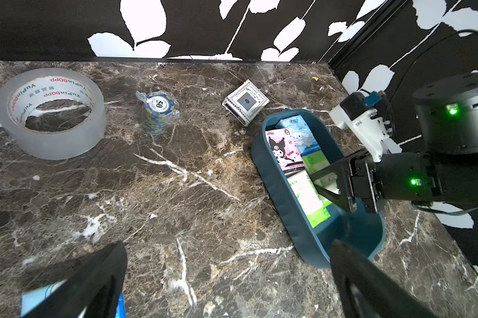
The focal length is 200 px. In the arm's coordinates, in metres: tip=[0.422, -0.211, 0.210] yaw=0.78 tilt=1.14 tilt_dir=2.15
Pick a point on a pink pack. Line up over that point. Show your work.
Pink pack: at (280, 140)
Spot straight below the gripper: (166, 277)
Offset right in the image ≈ 0.144 m
Offset up in the image ≈ 0.180 m
Image right, in the arm's axes = (cos(yaw), sin(yaw)) = (cos(0.78), sin(0.78)) = (0.711, 0.703)
Image up, in the arm's axes = (-sin(yaw), cos(yaw)) = (-0.703, 0.711)
Move = offset right * image right + offset up * image up = 0.144 * (0.711, 0.703) + 0.180 * (-0.703, 0.711) = (-0.024, 0.229) m
Goal = tip + move = (0.422, -0.211) + (-0.024, 0.229) = (0.398, 0.018) m
Length of the move = sqrt((-0.024)^2 + 0.229^2) = 0.230 m
Lined up to begin with (within 0.02 m)? 0.230 >= 0.02, so no
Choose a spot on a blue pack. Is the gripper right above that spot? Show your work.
Blue pack: at (307, 145)
Spot straight below the gripper: (166, 277)
Offset right in the image ≈ 0.202 m
Offset up in the image ≈ 0.186 m
Image right, in the arm's axes = (cos(yaw), sin(yaw)) = (cos(0.78), sin(0.78)) = (0.711, 0.703)
Image up, in the arm's axes = (-sin(yaw), cos(yaw)) = (-0.703, 0.711)
Move = offset right * image right + offset up * image up = 0.202 * (0.711, 0.703) + 0.186 * (-0.703, 0.711) = (0.013, 0.274) m
Goal = tip + move = (0.422, -0.211) + (0.013, 0.274) = (0.435, 0.063) m
Length of the move = sqrt(0.013^2 + 0.274^2) = 0.274 m
Lined up (within 0.02 m)? 0.274 >= 0.02, so no
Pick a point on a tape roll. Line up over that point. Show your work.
Tape roll: at (39, 85)
Spot straight below the gripper: (166, 277)
Offset right in the image ≈ -0.192 m
Offset up in the image ≈ 0.180 m
Image right, in the arm's axes = (cos(yaw), sin(yaw)) = (cos(0.78), sin(0.78)) = (0.711, 0.703)
Image up, in the arm's axes = (-sin(yaw), cos(yaw)) = (-0.703, 0.711)
Move = offset right * image right + offset up * image up = -0.192 * (0.711, 0.703) + 0.180 * (-0.703, 0.711) = (-0.263, -0.007) m
Goal = tip + move = (0.422, -0.211) + (-0.263, -0.007) = (0.159, -0.218) m
Length of the move = sqrt((-0.263)^2 + (-0.007)^2) = 0.263 m
Lined up to begin with (within 0.02 m)? 0.263 >= 0.02, so no
